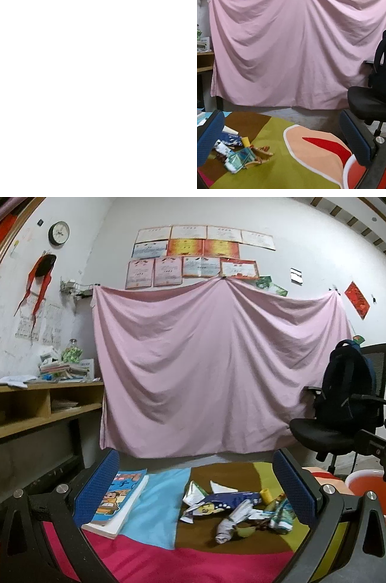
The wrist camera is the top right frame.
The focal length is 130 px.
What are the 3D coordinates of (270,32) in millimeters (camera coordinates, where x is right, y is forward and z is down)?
(-162, 964, -491)

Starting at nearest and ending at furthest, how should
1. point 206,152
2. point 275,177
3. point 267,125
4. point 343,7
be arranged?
point 206,152 < point 275,177 < point 267,125 < point 343,7

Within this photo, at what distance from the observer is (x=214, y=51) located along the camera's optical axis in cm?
95.7

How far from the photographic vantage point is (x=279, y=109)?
3.894 feet

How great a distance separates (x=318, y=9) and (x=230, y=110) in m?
1.247

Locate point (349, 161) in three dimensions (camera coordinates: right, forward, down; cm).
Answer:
(15.1, 29.3, 17.8)

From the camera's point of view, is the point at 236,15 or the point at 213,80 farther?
the point at 213,80

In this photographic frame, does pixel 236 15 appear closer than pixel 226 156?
No

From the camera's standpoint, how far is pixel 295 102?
3.742 feet

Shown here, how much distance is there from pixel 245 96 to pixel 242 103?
77 millimetres

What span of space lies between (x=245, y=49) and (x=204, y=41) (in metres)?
0.446

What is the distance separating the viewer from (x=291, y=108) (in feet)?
3.837

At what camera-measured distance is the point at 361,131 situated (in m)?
0.084

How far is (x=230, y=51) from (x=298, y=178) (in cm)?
108.6

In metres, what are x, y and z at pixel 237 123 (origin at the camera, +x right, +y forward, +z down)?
(-0.160, 0.377, 0.092)

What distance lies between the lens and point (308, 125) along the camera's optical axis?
1.206m

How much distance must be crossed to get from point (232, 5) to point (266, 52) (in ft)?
1.768

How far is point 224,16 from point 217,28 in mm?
125

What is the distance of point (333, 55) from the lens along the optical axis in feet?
3.189

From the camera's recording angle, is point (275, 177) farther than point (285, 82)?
No

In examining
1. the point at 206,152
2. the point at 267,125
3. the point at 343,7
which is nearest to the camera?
the point at 206,152

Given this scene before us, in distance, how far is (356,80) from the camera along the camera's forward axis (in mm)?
982

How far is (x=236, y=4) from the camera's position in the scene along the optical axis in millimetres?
884
